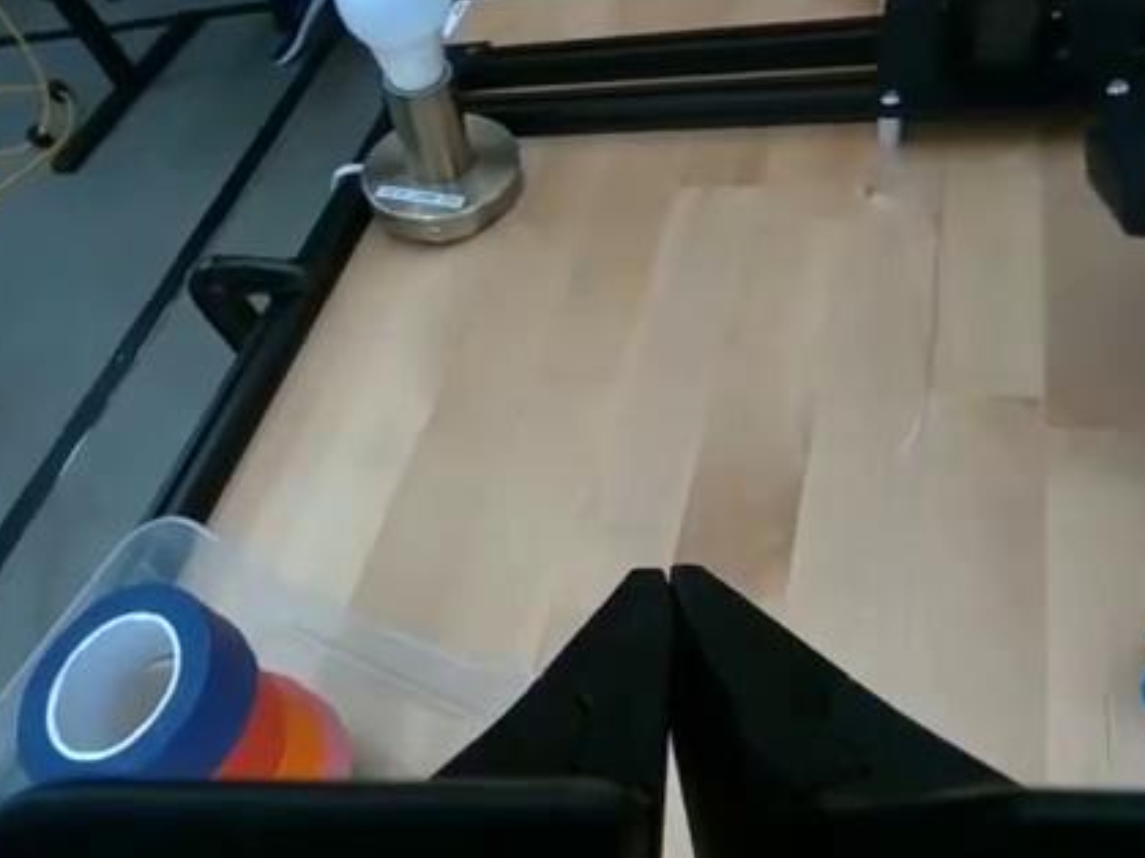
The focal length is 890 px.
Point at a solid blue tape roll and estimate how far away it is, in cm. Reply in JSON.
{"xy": [138, 703], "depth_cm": 24.6}
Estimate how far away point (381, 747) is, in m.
0.35
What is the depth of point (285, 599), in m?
0.41
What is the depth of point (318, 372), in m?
0.49
